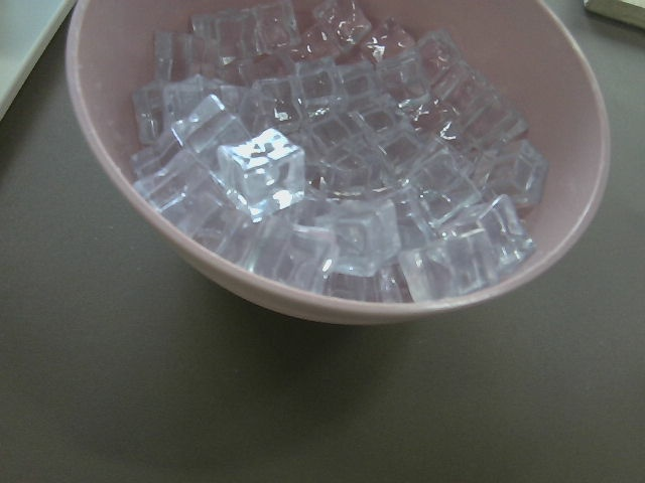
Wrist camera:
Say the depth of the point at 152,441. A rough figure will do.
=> Roughly 0.20 meters.
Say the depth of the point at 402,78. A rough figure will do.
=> Roughly 0.24 meters.
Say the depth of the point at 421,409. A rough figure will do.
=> Roughly 0.22 meters.
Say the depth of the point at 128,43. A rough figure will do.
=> Roughly 0.19 meters.
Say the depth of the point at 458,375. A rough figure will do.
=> Roughly 0.23 meters.
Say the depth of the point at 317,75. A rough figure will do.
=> Roughly 0.24 meters.
